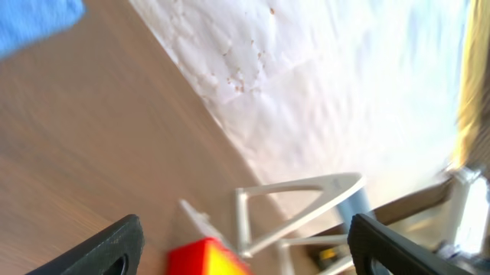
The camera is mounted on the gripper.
Prompt: From the fingertips, how far forward (along the gripper axis) is the cloth seen at (33,18), in m? A rough figure will do.
Response: The cloth seen at (33,18): 0.20 metres.

Prompt: is the cloth seen at (33,18) more right than the gripper fingers
Response: no

